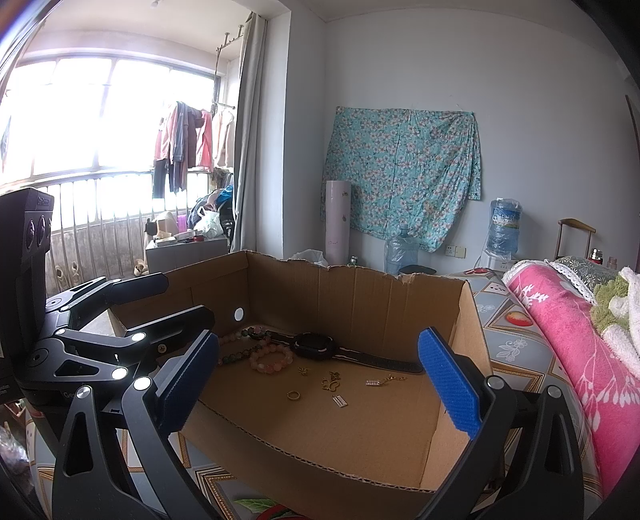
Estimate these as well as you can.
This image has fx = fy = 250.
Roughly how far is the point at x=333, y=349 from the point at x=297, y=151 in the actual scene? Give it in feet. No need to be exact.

7

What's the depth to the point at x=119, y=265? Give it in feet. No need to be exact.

6

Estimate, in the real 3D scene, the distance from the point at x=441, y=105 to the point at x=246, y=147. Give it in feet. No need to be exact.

7

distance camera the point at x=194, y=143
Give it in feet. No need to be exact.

7

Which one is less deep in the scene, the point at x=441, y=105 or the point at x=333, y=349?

point at x=333, y=349

